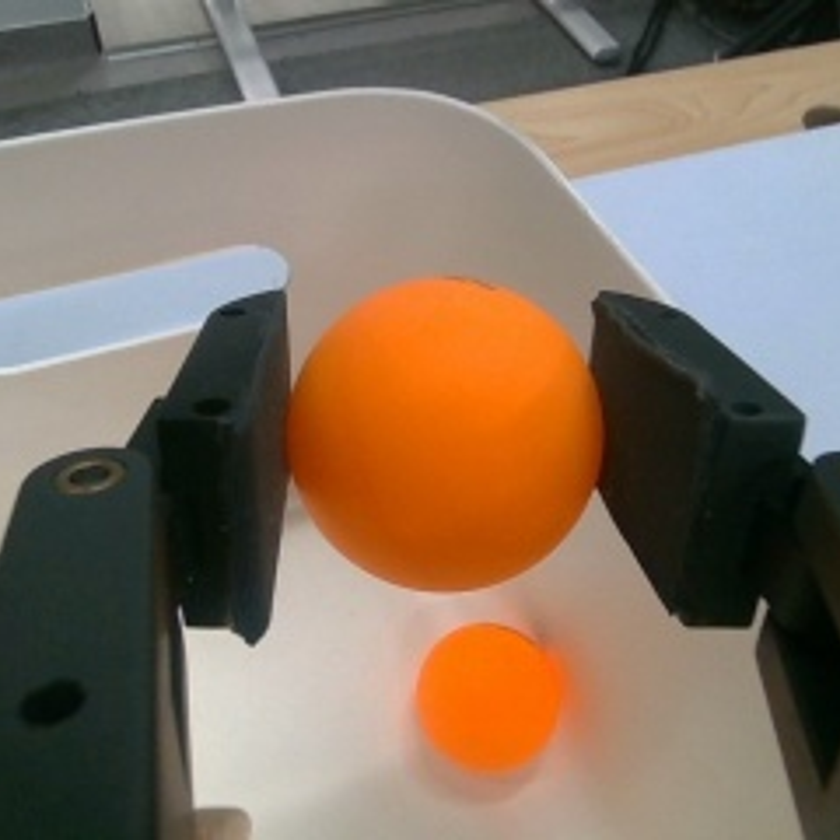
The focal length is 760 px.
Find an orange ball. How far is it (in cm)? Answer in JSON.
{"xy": [491, 677], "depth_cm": 22.1}
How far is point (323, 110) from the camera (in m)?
0.165
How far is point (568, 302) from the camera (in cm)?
15.6
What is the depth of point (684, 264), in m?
0.354
